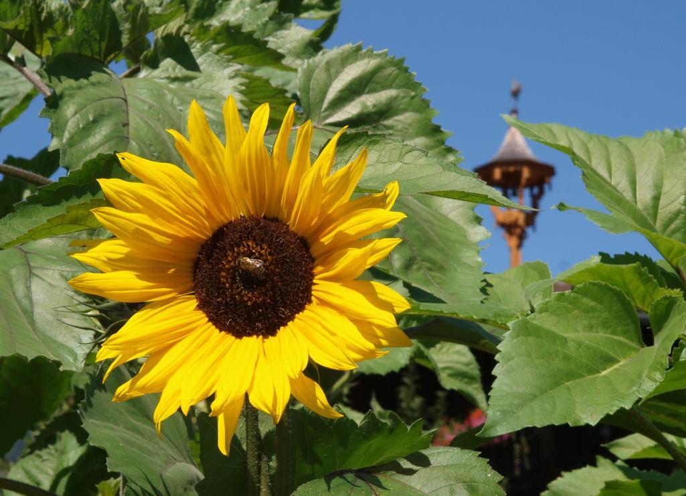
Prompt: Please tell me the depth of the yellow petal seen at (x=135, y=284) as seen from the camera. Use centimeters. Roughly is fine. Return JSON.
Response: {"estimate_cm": 79}

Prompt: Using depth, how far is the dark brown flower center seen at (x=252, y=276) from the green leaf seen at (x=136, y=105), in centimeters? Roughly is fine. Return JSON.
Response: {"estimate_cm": 18}

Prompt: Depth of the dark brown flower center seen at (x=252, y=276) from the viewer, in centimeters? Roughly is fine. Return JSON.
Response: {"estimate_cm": 80}

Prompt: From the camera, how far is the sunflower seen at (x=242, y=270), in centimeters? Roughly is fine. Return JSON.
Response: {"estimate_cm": 80}

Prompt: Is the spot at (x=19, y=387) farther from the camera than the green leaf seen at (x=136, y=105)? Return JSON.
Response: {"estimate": true}

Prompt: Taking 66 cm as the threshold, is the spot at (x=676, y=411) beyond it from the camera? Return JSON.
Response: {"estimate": true}

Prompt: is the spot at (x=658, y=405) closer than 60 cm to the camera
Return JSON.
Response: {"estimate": false}

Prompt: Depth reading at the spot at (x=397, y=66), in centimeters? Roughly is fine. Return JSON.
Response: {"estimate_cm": 98}

